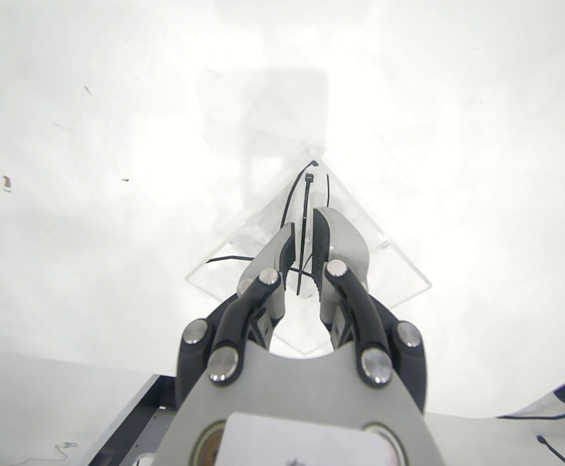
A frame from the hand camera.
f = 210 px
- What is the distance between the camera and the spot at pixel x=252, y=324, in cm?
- about 7.6 cm
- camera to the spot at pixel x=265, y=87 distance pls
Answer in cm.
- about 9.9 cm
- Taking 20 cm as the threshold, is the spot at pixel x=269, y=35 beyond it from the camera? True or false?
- false
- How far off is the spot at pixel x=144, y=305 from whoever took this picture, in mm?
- about 199 mm
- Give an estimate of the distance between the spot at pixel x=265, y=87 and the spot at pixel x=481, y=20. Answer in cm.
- about 10.1 cm
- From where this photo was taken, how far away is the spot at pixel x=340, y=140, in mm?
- about 108 mm
